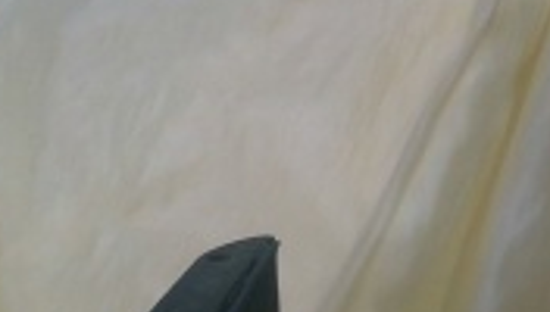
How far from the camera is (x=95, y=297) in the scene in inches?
6.88

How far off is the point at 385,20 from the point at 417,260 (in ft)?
0.238

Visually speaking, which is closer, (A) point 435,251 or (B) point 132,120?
(A) point 435,251

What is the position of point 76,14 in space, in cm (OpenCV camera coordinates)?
(-5.7, -4.2, 22.6)

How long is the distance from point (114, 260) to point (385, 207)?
0.069 meters

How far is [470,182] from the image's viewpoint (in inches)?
6.22

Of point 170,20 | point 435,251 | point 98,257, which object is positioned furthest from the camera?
point 170,20

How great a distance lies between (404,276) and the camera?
150 millimetres

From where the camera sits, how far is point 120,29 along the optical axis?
21.7cm

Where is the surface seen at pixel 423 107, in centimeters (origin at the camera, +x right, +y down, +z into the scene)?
(3.8, -1.3, 17.3)

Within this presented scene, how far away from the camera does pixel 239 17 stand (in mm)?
206

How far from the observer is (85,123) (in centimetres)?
20.3

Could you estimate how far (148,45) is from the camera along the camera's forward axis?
0.211 meters

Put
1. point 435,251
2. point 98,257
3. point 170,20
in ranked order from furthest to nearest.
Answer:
point 170,20, point 98,257, point 435,251

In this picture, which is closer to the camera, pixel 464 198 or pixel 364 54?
pixel 464 198

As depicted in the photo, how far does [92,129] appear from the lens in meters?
0.202

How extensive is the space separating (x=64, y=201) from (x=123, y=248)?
0.024 m

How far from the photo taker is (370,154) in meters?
0.171

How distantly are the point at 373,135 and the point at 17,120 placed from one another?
0.338ft

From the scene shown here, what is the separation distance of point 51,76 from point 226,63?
5.3cm

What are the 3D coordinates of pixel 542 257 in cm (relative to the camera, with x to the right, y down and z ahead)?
(6.0, 2.3, 14.4)

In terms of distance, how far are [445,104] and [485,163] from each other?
0.068ft

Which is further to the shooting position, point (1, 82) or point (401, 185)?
point (1, 82)
